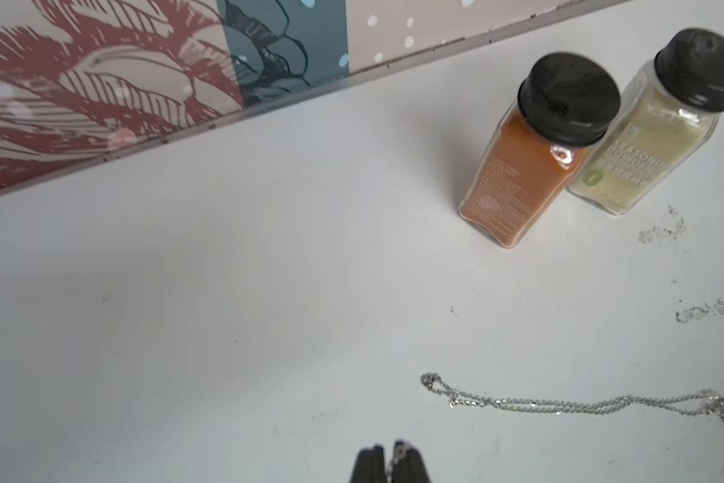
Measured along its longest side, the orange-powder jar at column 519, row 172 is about 10.5 centimetres.
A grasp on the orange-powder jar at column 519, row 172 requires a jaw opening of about 4.1 centimetres.
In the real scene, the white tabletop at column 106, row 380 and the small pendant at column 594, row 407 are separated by 25.4 centimetres, point to point.
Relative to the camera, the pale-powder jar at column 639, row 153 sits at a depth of 24.7 centimetres.
